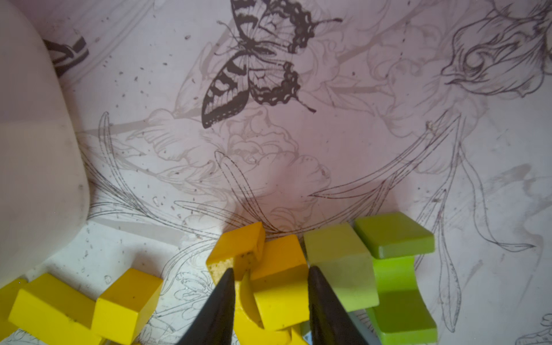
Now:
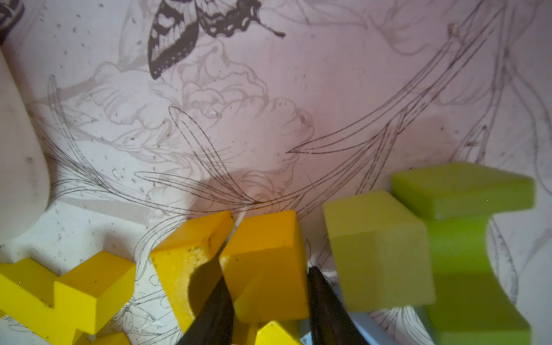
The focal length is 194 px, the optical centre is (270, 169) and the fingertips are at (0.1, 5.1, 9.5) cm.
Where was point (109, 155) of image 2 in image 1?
[152, 185]
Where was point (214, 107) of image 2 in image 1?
[254, 156]
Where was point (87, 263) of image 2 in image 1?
[122, 279]
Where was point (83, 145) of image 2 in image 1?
[127, 174]
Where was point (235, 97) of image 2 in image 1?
[272, 150]
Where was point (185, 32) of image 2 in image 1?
[236, 97]
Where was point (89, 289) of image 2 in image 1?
[129, 304]
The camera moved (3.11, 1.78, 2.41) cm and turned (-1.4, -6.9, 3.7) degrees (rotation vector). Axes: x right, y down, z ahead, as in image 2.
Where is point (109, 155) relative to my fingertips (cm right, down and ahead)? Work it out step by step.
Match in image 1: (152, 185)
Lens distortion: small
Corrected for the turn = (152, 185) rotated by (1.4, 6.9, -3.7) degrees = (183, 186)
Parallax in x = 183 − 109 = 74 px
Pixels from centre = 183 − 270 = -87 px
Depth = (focal length × move right − pixels from centre × move ahead) ÷ parallax = (194 × 3.11 − (-87) × 2.41) ÷ 74 = (603.34 − (-209.67)) ÷ 74 = 813.01 ÷ 74 = 11.0 cm
Right of the camera = (x − centre x) × depth ÷ focal length = (109 − 270) × 11.0 ÷ 194 = -9.1 cm
Down from the camera = (y − centre y) × depth ÷ focal length = (155 − 169) × 11.0 ÷ 194 = -0.8 cm
Offset = (right, down, depth) − fingertips = (-9.1, -0.8, 11.0) − (0.1, 5.1, 9.5) = (-9.2, -5.9, 1.5) cm
Is that point where the fingertips would close? no
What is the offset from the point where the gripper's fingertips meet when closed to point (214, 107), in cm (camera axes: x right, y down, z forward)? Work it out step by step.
Match in image 1: (254, 156)
Lens distortion: small
Corrected for the turn = (254, 156) rotated by (1.4, 6.9, -3.7) degrees = (276, 152)
Parallax in x = 276 − 214 = 62 px
Pixels from centre = 276 − 270 = 6 px
Depth = (focal length × move right − pixels from centre × move ahead) ÷ parallax = (194 × 3.11 − 6 × 2.41) ÷ 62 = (603.34 − 14.46) ÷ 62 = 588.88 ÷ 62 = 9.5 cm
Right of the camera ≈ -2.7 cm
Down from the camera ≈ -2.8 cm
Offset = (right, down, depth) − fingertips = (-2.7, -2.8, 9.5) − (0.1, 5.1, 9.5) = (-2.8, -7.9, 0.0) cm
Is that point where the fingertips would close? no
